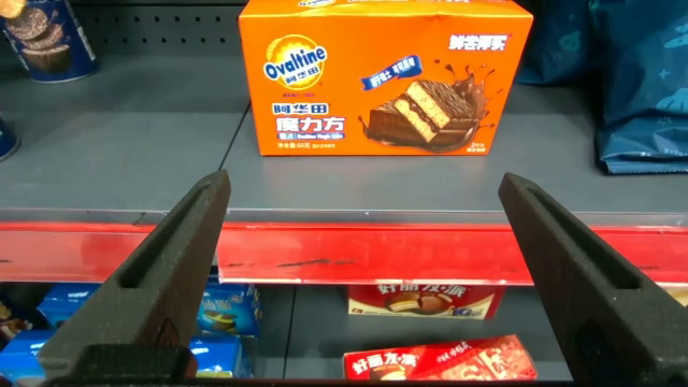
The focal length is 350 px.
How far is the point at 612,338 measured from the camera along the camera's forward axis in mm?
71

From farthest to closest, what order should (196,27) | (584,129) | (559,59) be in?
(196,27) > (559,59) > (584,129)

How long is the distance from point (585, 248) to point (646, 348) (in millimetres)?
30

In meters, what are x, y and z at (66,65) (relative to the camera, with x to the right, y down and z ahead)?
(-0.295, -0.136, 0.369)

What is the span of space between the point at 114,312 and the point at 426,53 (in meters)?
0.23

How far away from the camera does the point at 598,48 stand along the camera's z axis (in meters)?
0.34

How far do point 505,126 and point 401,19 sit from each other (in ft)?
0.50

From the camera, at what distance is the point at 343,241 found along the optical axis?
227mm

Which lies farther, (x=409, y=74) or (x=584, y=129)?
(x=584, y=129)

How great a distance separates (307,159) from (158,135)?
0.13m

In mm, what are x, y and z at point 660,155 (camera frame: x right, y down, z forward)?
(230, -27, 252)

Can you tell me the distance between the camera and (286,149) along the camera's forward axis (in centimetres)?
27.0

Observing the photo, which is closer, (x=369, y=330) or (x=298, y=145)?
(x=298, y=145)

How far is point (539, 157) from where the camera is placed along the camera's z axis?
0.913ft

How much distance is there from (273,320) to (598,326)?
583mm

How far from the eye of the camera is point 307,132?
0.865 ft

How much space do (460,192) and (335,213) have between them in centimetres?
8.9

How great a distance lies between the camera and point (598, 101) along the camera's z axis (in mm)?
357

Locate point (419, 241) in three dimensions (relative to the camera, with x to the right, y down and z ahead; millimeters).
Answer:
(50, 31, 228)

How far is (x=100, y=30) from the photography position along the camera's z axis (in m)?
0.43

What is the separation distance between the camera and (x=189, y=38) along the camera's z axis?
0.43 metres

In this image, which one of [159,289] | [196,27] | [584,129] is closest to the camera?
[159,289]
